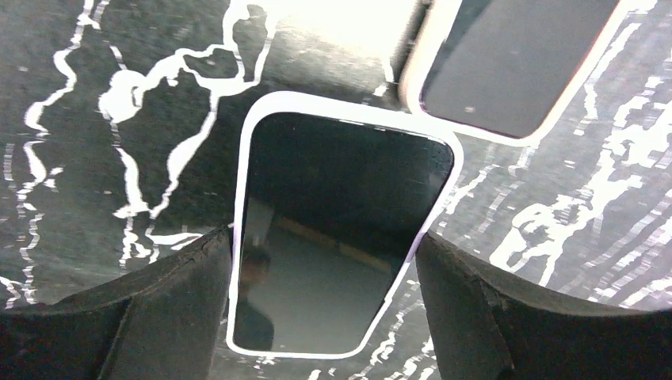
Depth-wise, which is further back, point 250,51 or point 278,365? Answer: point 278,365
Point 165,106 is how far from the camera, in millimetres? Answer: 123 millimeters
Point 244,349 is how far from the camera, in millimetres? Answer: 175 millimeters
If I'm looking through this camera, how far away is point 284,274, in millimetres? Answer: 145 millimeters
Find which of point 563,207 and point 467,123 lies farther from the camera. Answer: point 563,207
